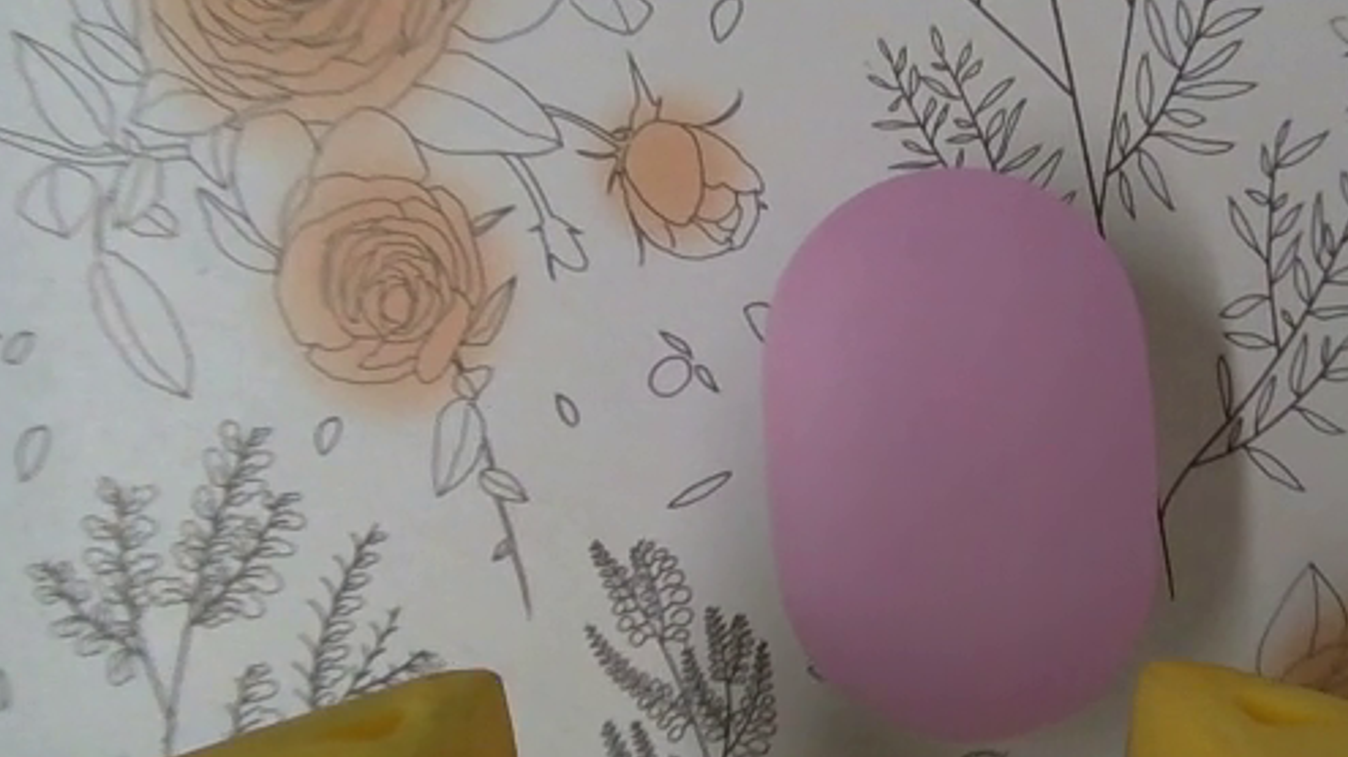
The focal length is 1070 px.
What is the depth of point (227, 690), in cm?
13.1
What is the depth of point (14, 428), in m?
0.131
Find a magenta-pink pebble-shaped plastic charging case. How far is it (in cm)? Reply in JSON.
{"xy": [962, 450], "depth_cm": 10.9}
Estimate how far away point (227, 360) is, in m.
0.132
